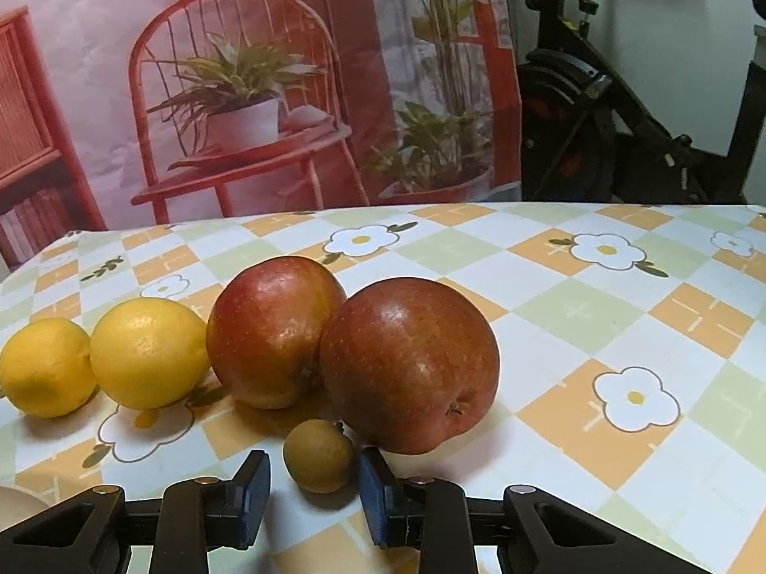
The distance between the lens and the green fruit located at 320,456 is 157 mm.
Measured in 3D, the distance from the lemon located at 148,344 to the green fruit located at 320,456 is 97 mm.
The z-distance from the camera to the lemon located at 148,344 is 201 mm.
The estimated width of the green fruit located at 320,456 is 27 mm.
